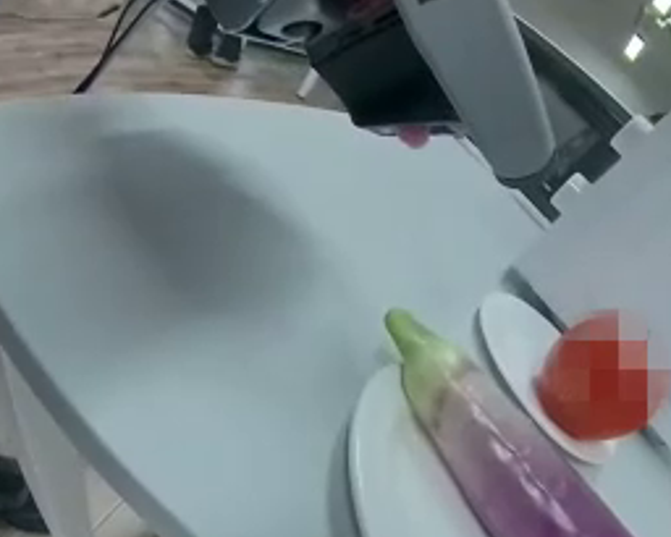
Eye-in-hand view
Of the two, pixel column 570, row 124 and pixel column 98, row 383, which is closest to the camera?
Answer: Between pixel column 570, row 124 and pixel column 98, row 383, the one more in the foreground is pixel column 98, row 383.
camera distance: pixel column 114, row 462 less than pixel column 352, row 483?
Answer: yes
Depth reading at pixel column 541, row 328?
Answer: From the lens, pixel column 541, row 328 is about 30.8 cm away.
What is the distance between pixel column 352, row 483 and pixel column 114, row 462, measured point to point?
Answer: From pixel column 352, row 483 to pixel column 114, row 462 it is 7.4 cm.
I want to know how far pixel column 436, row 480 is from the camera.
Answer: Measured from the camera, pixel column 436, row 480 is 13.6 cm away.
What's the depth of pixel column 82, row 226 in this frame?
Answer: In this image, the depth of pixel column 82, row 226 is roughly 15.7 cm.
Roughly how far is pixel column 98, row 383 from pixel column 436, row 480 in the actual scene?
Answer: distance from pixel column 98, row 383 to pixel column 436, row 480 is roughly 12.4 cm
